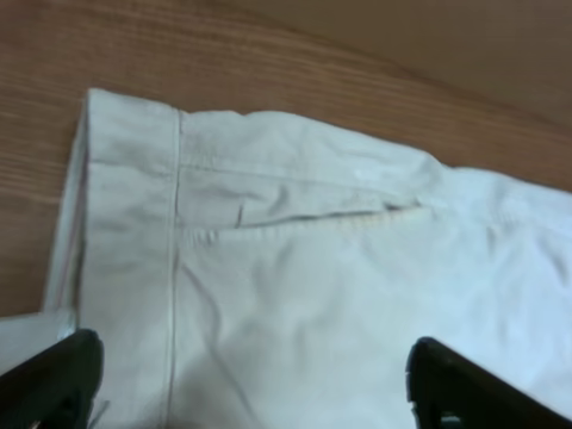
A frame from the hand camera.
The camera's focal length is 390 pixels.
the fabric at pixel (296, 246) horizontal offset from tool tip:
right by 2 cm
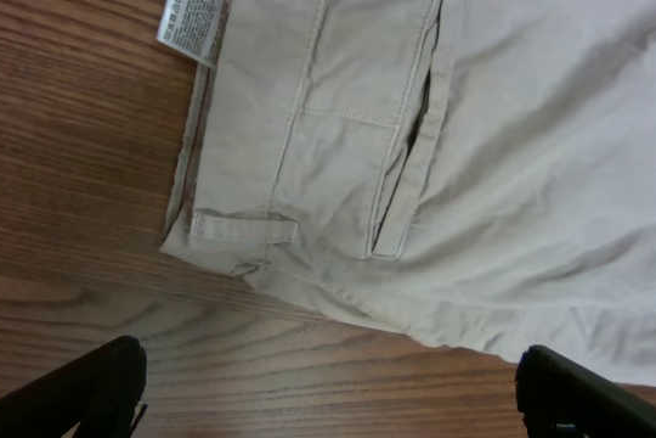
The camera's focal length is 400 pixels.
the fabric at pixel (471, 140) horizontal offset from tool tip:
right by 7 cm
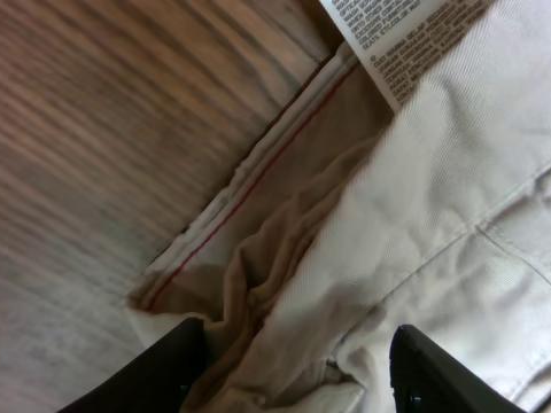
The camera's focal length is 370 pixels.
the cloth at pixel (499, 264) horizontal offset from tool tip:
right by 6 cm
